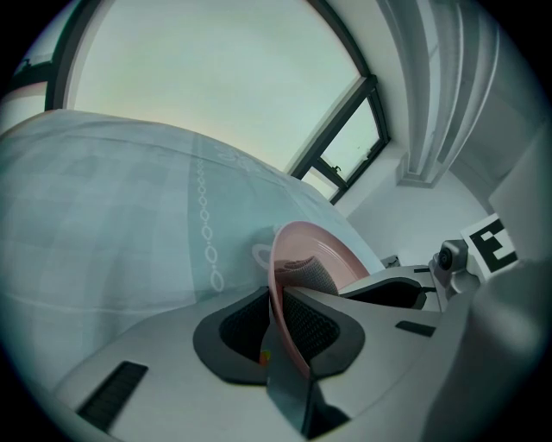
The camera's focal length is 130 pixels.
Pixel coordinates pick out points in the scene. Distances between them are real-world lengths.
What's the spatial distance between the spot at 389,235 and the spot at 211,154? Roughly is fine.
235 centimeters
What's the spatial distance between the spot at 329,174 and the spot at 217,285? Roughly is fine.
137 centimeters
What's the spatial distance between the spot at 260,104 and the spot at 243,240? Roughly is fine.
84 centimeters
What margin of depth does the spot at 243,240 have over the spot at 186,235? Roughly is fine.
4 centimeters
Camera-wise, the spot at 217,285 or the spot at 329,174, which is closer?
The spot at 217,285
Find the distance between the spot at 211,154 and the camera. Roughly is fine.
29 centimeters
